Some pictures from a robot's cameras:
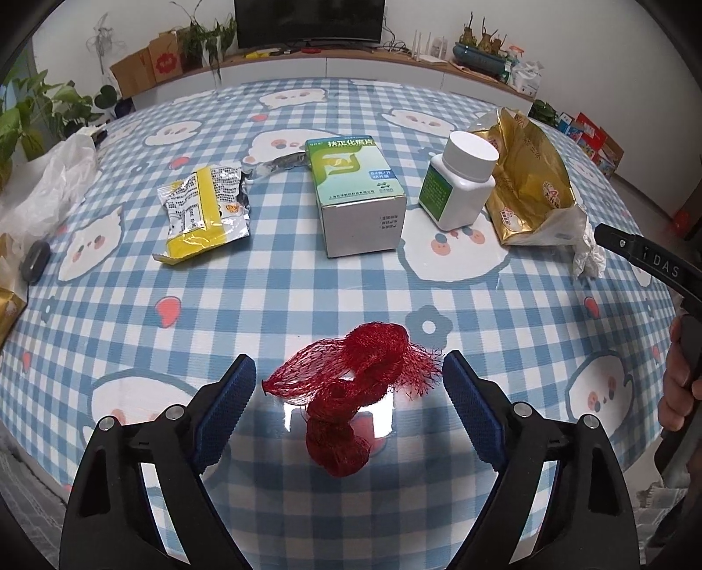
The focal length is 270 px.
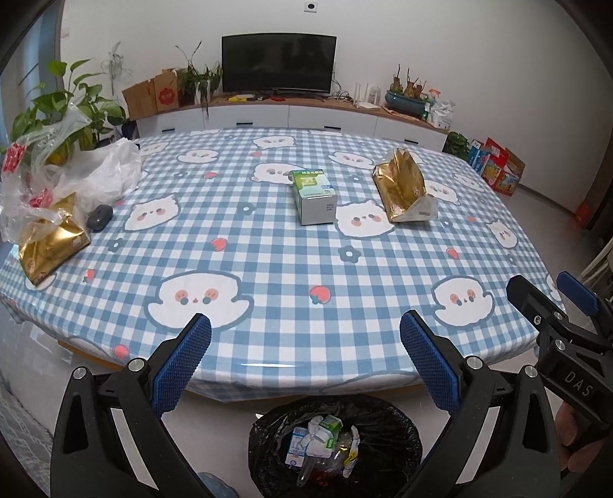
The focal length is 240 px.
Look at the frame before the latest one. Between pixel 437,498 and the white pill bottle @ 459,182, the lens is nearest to pixel 437,498.
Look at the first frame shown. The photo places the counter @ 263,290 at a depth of 163 millimeters.
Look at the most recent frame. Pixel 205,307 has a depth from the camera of 233 millimeters.
